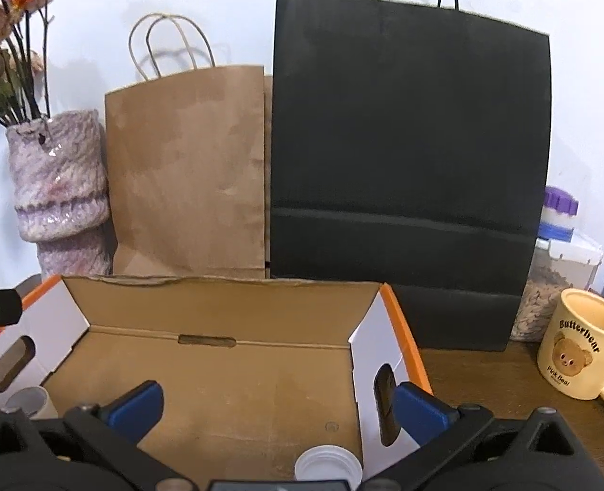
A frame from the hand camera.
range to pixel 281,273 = 33.0 centimetres.
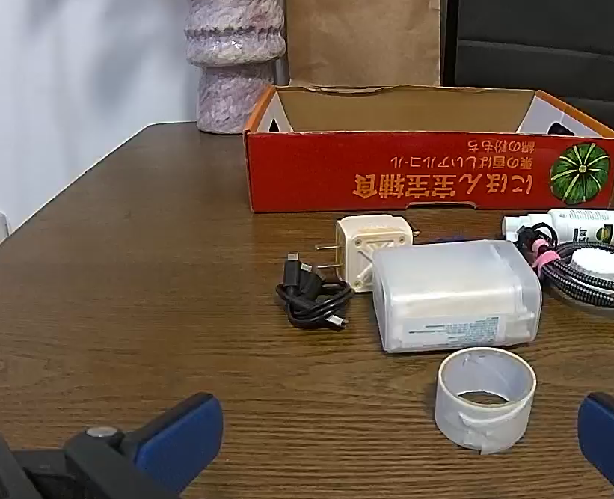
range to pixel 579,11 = 59.8 centimetres.
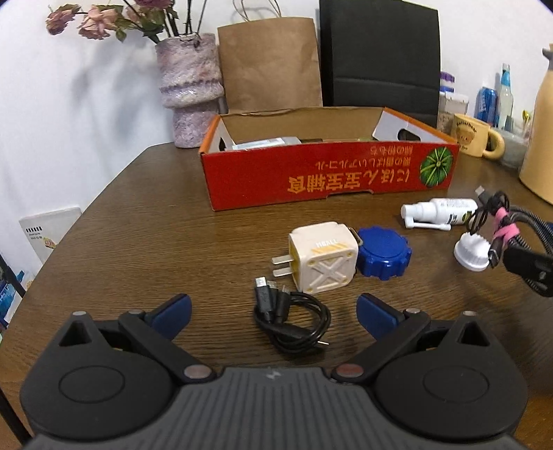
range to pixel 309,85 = 48.5 centimetres.
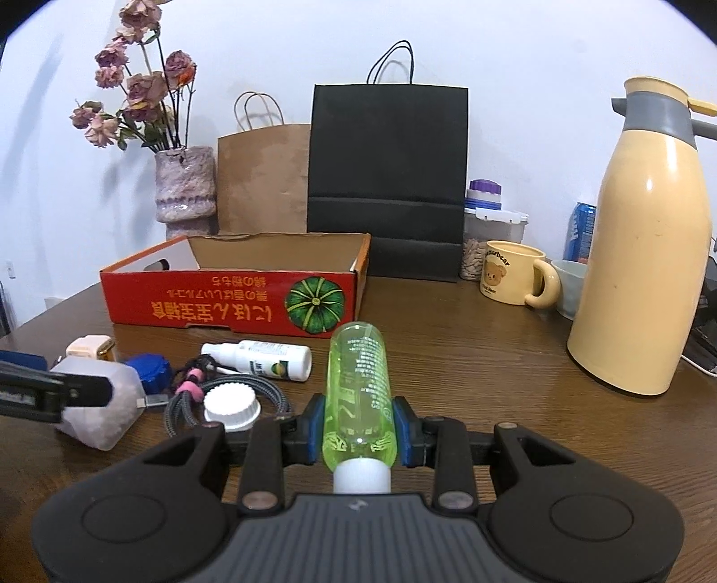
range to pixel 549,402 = 24.4 centimetres.
